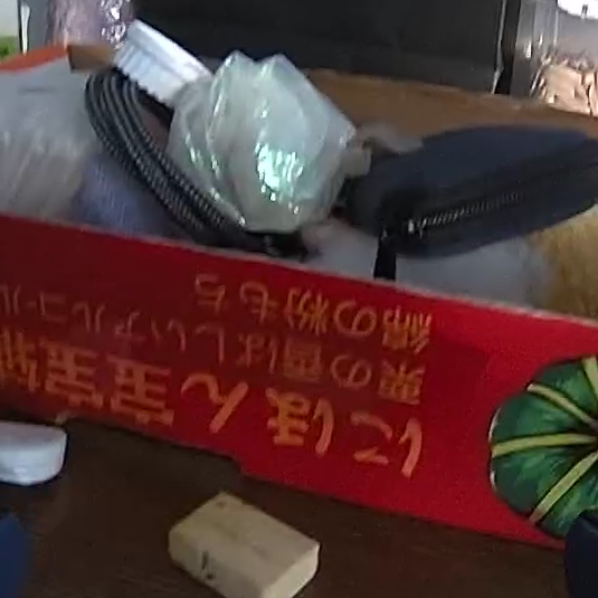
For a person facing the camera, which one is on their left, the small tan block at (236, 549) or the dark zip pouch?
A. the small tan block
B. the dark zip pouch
B
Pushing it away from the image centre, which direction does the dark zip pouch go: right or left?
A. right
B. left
A
